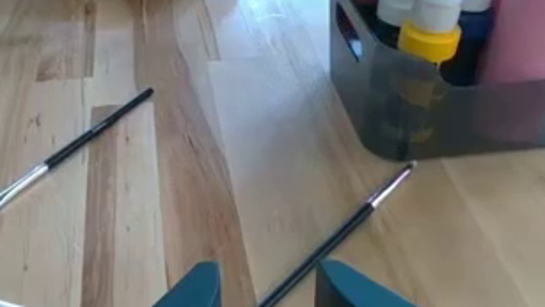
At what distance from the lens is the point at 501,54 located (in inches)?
13.99

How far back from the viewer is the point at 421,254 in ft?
1.036

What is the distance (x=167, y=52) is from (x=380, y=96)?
0.191 metres

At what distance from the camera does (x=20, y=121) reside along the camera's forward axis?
388mm

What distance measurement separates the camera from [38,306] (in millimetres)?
276

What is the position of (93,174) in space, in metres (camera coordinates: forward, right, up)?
(0.350, -0.112, -0.013)

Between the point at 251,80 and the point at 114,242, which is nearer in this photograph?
the point at 114,242

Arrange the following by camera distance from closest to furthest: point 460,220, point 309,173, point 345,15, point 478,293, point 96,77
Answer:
point 478,293, point 460,220, point 309,173, point 345,15, point 96,77

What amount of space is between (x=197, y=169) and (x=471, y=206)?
0.164m

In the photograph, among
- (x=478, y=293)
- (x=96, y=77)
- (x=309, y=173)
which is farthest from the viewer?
(x=96, y=77)

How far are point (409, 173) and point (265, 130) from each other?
0.319 feet

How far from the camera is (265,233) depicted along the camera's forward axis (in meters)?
0.322

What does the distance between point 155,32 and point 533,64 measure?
0.289 m

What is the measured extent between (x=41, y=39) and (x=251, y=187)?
0.245m

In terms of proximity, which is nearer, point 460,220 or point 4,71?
point 460,220

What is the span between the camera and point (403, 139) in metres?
0.360

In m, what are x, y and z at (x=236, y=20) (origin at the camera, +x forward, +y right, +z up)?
(0.506, -0.032, 0.115)

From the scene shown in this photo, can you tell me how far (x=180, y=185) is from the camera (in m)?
0.347

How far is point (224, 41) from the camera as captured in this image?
47.7 centimetres

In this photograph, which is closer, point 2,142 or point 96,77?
point 2,142

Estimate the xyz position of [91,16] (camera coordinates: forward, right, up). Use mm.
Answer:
(503, -161, 121)

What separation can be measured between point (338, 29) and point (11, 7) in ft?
1.002

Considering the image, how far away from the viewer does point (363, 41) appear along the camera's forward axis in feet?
1.157
